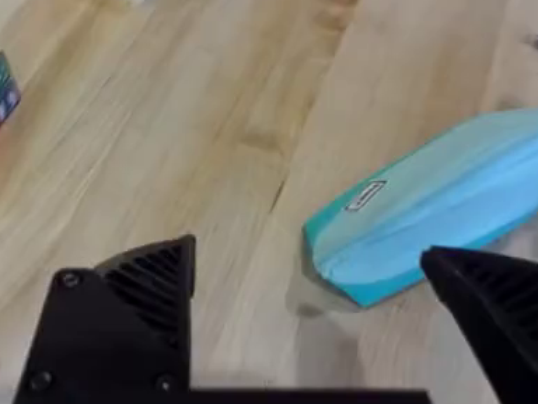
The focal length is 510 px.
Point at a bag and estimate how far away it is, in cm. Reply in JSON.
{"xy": [453, 198], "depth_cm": 31.3}
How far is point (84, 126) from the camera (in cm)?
42.2
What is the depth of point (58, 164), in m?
0.406
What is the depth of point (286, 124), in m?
0.435
